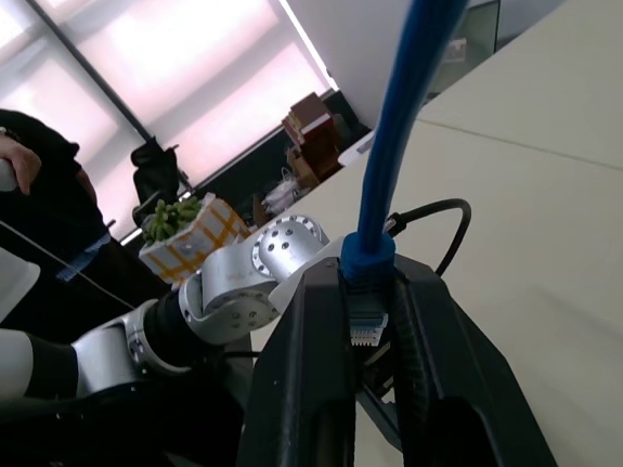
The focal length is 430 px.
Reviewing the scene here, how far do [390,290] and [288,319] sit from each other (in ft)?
0.079

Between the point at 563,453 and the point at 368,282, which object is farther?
the point at 563,453

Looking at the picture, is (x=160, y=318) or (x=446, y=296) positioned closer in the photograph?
(x=446, y=296)

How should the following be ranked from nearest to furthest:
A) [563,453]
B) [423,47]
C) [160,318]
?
[423,47], [563,453], [160,318]

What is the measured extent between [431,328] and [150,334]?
0.956ft

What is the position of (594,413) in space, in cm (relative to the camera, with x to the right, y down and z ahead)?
(15.7, 10.0, 23.2)

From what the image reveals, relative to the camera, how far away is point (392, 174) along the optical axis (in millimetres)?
69

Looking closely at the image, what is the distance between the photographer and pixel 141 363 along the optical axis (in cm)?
32.0

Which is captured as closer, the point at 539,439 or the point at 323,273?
the point at 539,439

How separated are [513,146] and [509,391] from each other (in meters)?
0.479

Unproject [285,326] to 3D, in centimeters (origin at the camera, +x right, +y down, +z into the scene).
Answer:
(-0.4, 1.5, 7.0)

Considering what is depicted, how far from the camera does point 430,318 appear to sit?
6.9 centimetres

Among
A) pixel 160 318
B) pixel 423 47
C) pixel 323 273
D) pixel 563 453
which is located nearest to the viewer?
pixel 423 47

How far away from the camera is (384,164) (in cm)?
6.7

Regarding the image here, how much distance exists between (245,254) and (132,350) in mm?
118

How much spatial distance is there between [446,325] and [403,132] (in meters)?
0.031

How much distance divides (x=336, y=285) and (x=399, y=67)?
0.122ft

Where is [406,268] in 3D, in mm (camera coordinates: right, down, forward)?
(19, 7, 83)

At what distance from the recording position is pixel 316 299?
0.072 meters

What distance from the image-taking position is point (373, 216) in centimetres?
7.7

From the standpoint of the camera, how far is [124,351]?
325 millimetres

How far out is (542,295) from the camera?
0.307 metres

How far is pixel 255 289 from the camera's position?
283 millimetres
